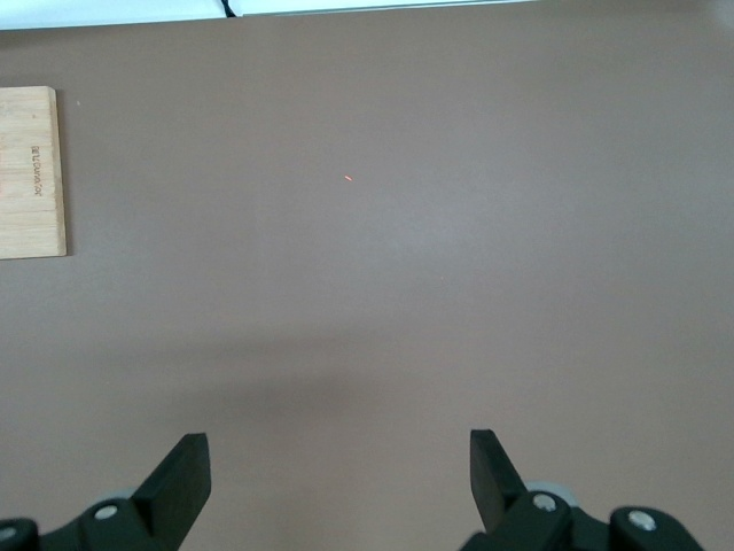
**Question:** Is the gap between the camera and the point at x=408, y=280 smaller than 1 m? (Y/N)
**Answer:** Y.

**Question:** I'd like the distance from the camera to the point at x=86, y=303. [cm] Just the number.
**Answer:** 64.1

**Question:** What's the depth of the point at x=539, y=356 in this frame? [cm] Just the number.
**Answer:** 64.1

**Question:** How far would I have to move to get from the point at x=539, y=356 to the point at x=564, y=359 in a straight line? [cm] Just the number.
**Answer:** 3.7

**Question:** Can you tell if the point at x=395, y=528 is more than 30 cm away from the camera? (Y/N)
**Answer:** Y.

